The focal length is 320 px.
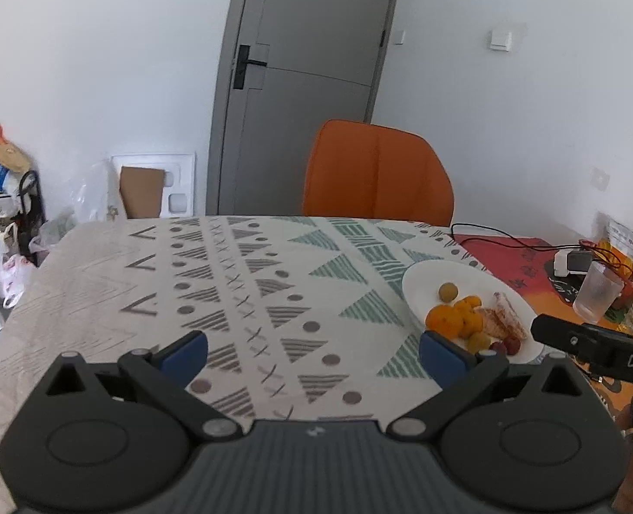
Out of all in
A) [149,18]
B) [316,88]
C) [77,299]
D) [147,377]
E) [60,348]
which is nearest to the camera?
[147,377]

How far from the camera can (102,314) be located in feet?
0.916

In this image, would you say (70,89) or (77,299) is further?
(70,89)

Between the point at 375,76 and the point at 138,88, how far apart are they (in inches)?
50.20

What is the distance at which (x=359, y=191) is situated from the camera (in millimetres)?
846

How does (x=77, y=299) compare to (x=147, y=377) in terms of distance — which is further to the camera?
(x=77, y=299)

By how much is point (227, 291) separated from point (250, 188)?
1.456 m

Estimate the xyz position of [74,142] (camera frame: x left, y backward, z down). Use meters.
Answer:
(1.237, -1.231, -0.589)

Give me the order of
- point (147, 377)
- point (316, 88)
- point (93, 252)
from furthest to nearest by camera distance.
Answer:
point (316, 88) > point (93, 252) > point (147, 377)

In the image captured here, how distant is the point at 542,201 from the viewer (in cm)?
82.4

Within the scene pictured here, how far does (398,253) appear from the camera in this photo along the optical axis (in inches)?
20.26

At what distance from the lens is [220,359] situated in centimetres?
27.0

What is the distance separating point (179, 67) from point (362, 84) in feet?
3.241

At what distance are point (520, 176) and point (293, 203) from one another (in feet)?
4.137

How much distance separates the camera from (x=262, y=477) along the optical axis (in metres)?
0.045

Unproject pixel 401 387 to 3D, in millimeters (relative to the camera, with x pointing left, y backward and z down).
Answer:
(-81, -282, 124)

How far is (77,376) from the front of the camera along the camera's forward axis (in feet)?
0.226

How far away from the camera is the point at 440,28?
3.676 feet

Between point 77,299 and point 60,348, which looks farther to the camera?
point 77,299

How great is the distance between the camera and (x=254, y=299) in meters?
0.351

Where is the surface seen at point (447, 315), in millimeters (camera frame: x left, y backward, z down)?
(-142, -326, 63)

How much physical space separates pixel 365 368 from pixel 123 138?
1623mm

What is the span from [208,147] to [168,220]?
121.4cm
